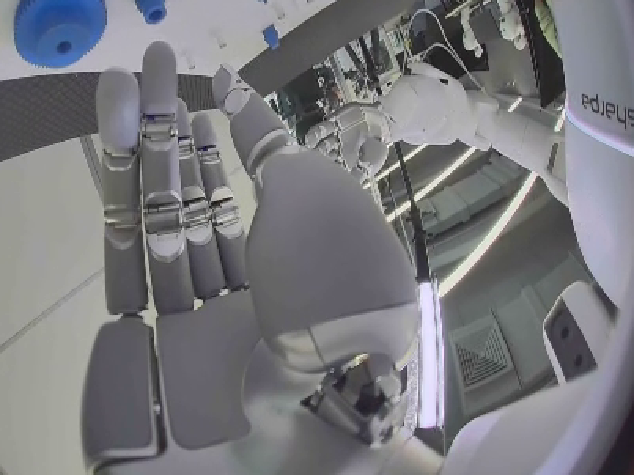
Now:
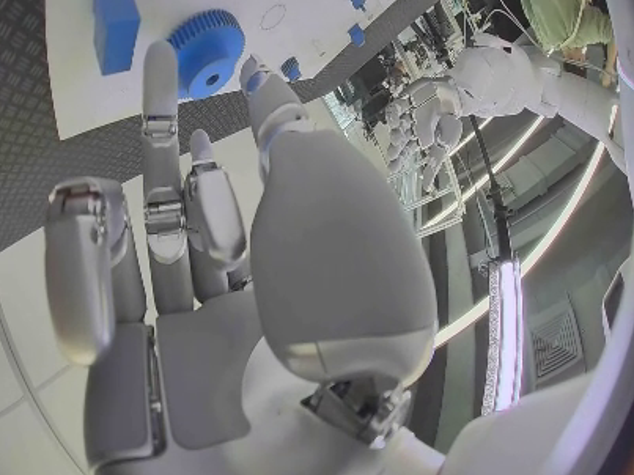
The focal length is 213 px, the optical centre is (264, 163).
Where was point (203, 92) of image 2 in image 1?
[59, 62]
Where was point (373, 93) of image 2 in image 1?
[308, 111]
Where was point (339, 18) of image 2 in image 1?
[243, 10]
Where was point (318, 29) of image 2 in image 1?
[217, 17]
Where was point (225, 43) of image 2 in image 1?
[78, 9]
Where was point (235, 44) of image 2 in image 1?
[90, 12]
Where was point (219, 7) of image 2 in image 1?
out of view
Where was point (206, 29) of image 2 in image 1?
out of view
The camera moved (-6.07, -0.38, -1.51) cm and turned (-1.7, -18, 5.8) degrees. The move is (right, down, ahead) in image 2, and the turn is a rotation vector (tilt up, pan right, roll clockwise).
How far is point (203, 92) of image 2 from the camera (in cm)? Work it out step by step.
Same point in image 1: (59, 62)
Lens distortion: too large to triangulate
Estimated depth ~ 13.7 cm
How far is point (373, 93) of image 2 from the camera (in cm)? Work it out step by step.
Same point in image 1: (308, 111)
Lens distortion: too large to triangulate
Estimated depth ~ 184.3 cm
